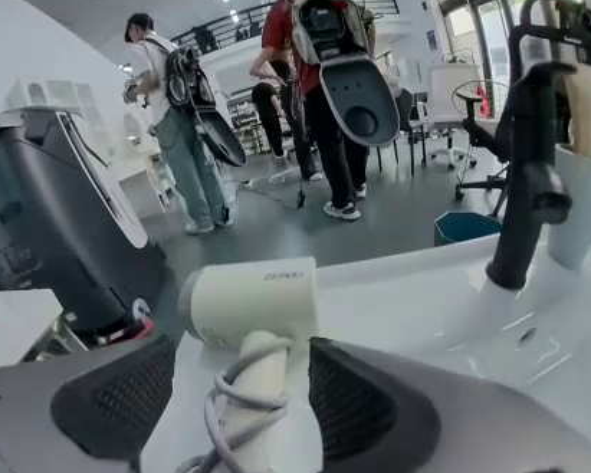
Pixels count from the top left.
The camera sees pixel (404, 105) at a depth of 58.3 inches.
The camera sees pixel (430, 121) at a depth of 68.4 inches.
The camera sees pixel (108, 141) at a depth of 62.8 inches.
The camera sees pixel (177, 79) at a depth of 36.1 inches.
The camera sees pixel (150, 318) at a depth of 31.8 inches.
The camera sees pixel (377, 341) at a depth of 7.6 inches.
